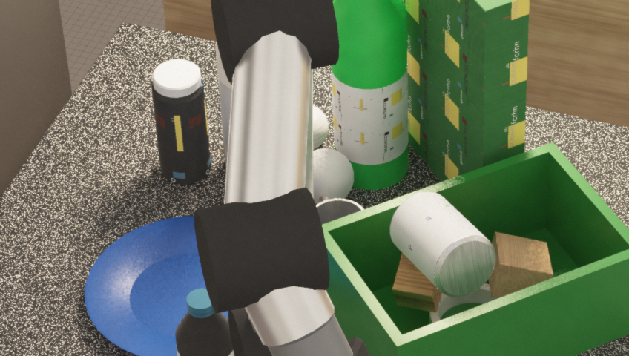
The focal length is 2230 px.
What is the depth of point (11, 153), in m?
2.899
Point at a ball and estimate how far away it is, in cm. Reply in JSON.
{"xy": [331, 174], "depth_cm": 258.2}
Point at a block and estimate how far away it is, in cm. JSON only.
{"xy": [415, 288], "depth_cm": 242.0}
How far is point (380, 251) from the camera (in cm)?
247.8
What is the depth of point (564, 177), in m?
2.484
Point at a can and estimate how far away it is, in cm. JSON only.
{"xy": [442, 244], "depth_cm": 233.6}
